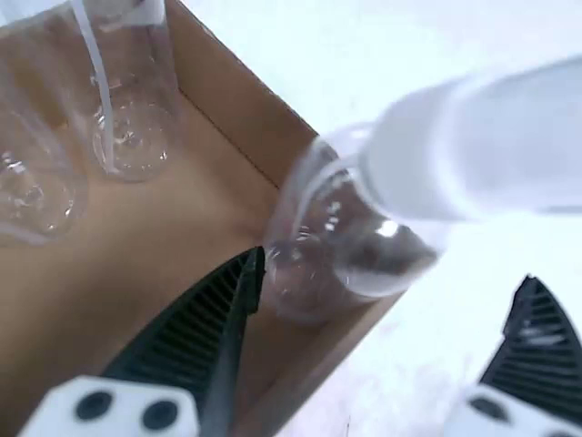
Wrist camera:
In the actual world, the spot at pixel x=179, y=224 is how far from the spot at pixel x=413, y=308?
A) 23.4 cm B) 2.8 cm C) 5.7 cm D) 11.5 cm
D)

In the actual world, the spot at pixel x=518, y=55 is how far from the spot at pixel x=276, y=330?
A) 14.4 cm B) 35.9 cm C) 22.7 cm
C)

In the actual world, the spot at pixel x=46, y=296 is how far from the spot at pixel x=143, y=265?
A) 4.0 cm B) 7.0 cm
A)

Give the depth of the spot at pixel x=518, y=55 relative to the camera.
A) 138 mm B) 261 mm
B)

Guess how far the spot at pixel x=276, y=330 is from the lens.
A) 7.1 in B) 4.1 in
A)

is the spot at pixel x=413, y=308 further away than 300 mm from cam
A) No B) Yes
A)

